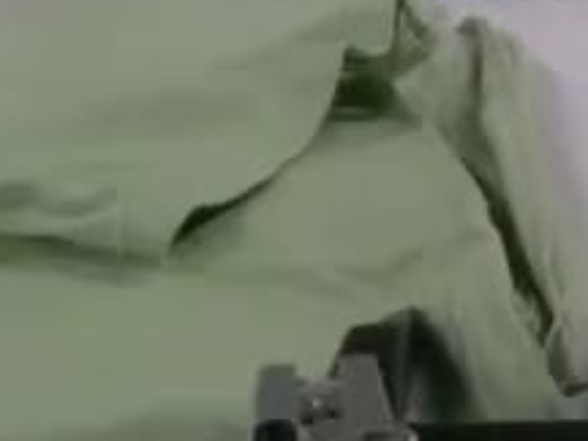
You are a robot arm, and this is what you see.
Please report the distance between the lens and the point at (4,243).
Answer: about 27.8 centimetres
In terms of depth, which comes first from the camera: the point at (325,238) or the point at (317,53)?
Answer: the point at (325,238)
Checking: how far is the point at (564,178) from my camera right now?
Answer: about 29.6 centimetres
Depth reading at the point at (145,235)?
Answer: about 26.6 centimetres
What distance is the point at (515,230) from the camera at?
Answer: about 25.9 centimetres
